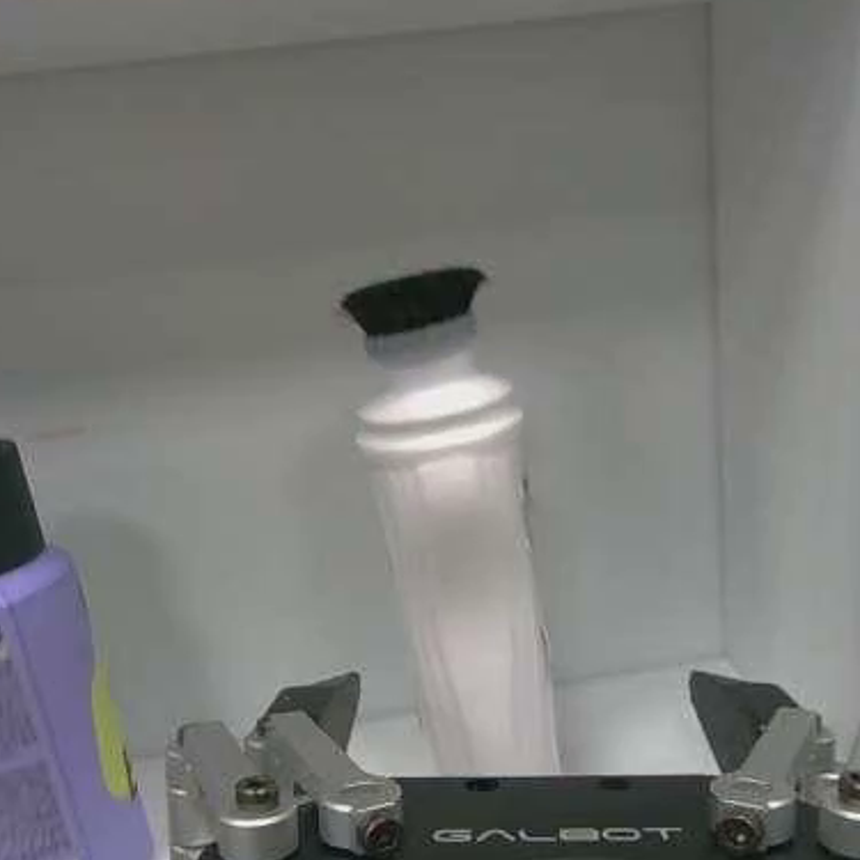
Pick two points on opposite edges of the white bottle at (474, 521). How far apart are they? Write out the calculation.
Real size ~ 3.3 cm
Endpoints: (387, 532), (526, 516)
Size in pixels = sqrt((526 - 387)**2 + (532 - 516)**2) = 140 px
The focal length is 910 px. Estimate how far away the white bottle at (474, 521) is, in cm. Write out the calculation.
Depth = focal length * real size / size in pixels = 910 * 3.3 / 140 = 21.4 cm
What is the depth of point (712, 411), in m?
0.289
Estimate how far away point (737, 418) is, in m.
0.270
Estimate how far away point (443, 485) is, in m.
0.202
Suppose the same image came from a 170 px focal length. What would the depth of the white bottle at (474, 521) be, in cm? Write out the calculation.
Depth = focal length * real size / size in pixels = 170 * 3.3 / 140 = 4.0 cm
